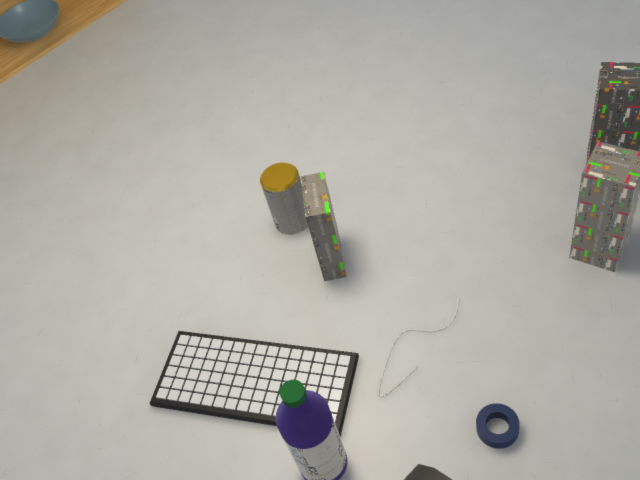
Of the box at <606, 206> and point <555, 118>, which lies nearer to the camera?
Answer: box at <606, 206>
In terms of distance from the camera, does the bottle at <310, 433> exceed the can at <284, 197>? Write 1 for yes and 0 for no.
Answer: 0
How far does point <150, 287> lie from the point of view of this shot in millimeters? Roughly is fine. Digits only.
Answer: 1268
